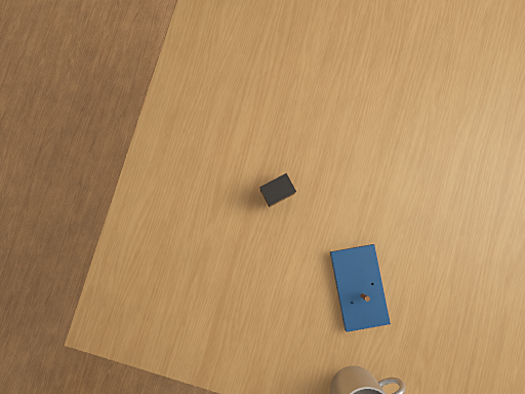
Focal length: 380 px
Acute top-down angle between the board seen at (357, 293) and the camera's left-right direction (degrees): 80
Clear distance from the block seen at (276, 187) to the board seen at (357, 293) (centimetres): 13
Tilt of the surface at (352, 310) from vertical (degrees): 90
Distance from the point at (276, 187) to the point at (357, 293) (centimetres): 25
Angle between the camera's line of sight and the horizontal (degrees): 85
